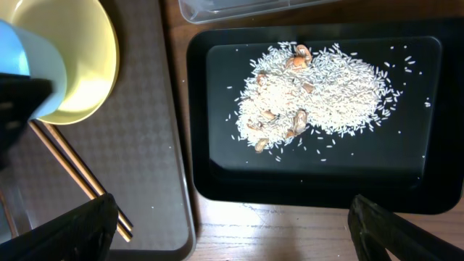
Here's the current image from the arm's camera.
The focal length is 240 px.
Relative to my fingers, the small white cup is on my left.
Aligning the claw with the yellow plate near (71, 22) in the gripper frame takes 8 inches left and 3 inches up.
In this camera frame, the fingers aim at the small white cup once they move up.
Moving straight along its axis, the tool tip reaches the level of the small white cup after 6 inches.
